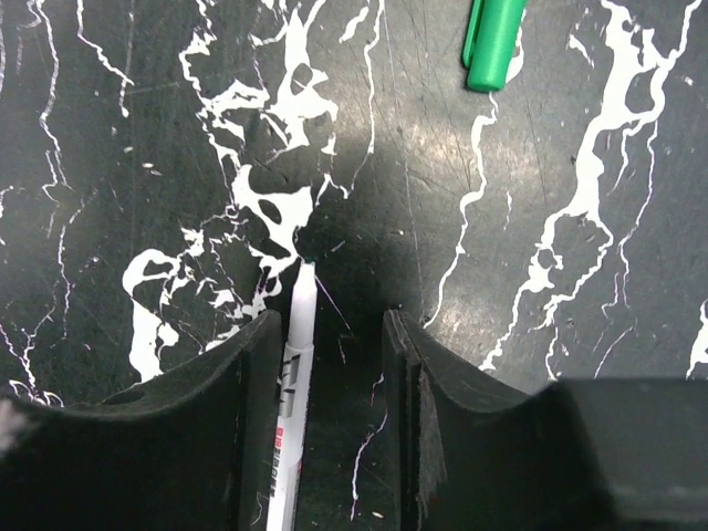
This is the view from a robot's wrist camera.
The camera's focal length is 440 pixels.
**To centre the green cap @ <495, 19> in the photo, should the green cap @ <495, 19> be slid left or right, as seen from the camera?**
left

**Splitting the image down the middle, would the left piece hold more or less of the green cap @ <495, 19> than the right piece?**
less

